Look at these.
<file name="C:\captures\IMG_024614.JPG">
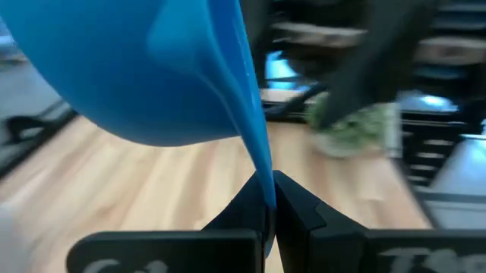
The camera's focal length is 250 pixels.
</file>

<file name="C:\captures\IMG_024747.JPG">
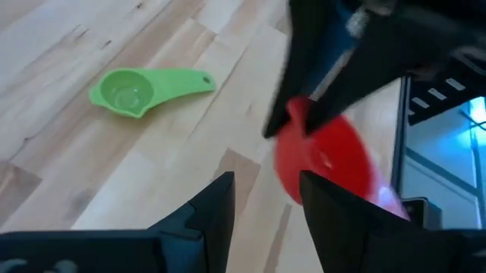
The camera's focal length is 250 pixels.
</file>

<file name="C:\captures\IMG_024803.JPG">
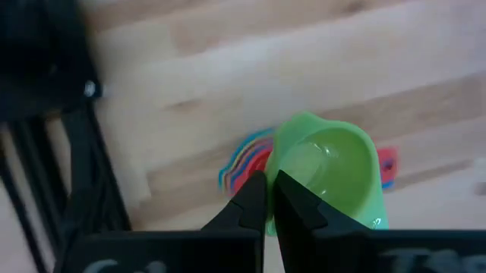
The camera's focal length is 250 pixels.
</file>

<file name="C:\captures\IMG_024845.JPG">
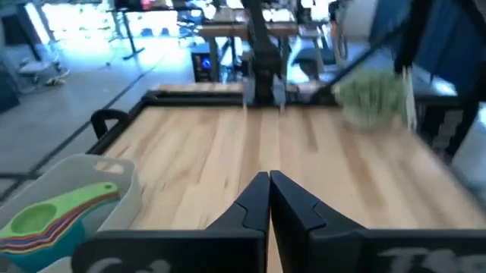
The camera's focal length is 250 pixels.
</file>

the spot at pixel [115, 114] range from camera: 0.65 metres
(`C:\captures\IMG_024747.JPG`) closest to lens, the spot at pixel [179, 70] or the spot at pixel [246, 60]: the spot at pixel [179, 70]
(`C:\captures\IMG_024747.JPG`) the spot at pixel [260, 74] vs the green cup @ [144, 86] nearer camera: the green cup @ [144, 86]
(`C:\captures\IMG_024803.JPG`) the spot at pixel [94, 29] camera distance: 0.24 metres
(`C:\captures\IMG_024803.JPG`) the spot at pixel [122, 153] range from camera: 0.26 metres
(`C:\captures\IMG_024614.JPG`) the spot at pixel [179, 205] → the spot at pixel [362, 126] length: 0.35 metres
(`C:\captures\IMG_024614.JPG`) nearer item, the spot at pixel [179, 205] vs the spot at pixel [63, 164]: the spot at pixel [179, 205]
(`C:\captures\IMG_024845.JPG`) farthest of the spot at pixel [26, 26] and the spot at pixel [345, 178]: the spot at pixel [26, 26]
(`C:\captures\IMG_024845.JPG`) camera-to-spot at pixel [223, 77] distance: 2.65 metres
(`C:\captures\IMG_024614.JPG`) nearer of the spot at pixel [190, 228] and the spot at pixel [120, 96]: the spot at pixel [120, 96]
